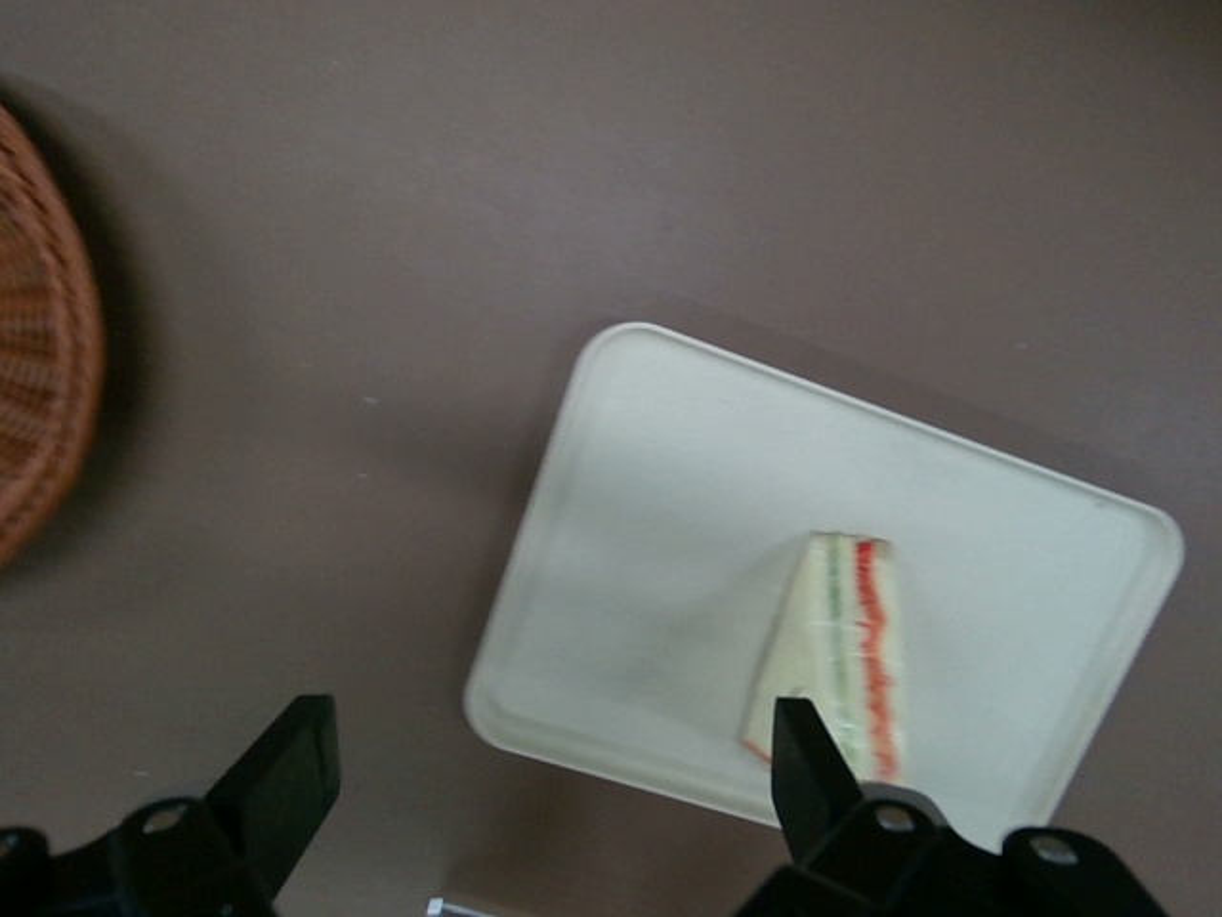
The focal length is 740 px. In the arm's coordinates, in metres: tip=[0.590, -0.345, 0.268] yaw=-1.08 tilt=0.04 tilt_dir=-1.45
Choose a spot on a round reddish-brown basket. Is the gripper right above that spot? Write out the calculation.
Round reddish-brown basket: pixel (69, 386)
Spot straight below the gripper: (574, 479)
Error right in the picture ≈ -0.233 m
Error up in the picture ≈ 0.059 m
Picture right, in the arm's axes = (cos(yaw), sin(yaw)) = (cos(-1.08), sin(-1.08)) = (0.471, -0.882)
Picture up, in the arm's axes = (-sin(yaw), cos(yaw)) = (0.882, 0.471)
Move = error right × picture right + error up × picture up = -0.233 × (0.471, -0.882) + 0.059 × (0.882, 0.471) = (-0.058, 0.233) m
New position = tip + move = (0.590, -0.345) + (-0.058, 0.233) = (0.532, -0.112) m
Distance to move = √((-0.058)² + 0.233²) = 0.240 m
Lined up (within 0.02 m)? 0.240 ≥ 0.02, so no
